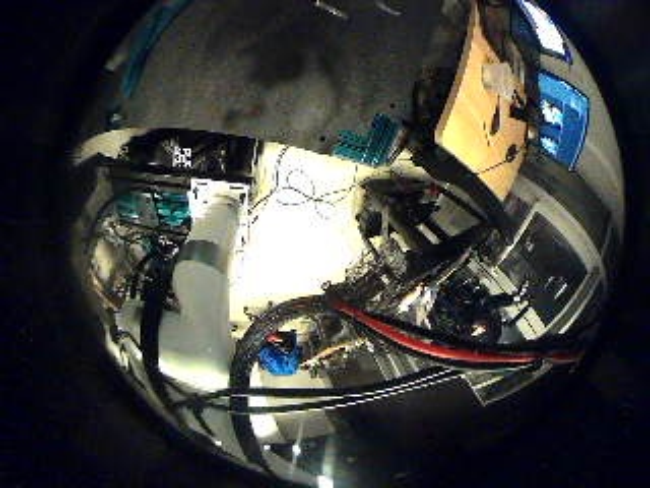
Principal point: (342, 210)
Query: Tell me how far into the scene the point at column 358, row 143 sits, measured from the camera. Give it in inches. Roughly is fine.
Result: 10 inches
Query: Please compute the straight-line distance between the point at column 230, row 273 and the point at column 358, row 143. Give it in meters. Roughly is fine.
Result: 0.30 meters
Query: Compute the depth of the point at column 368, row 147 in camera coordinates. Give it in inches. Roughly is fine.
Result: 10 inches
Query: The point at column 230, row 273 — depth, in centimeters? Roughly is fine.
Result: 19 centimeters
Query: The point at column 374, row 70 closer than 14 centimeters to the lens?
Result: no
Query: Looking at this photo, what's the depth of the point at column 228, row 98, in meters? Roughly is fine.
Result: 0.13 meters
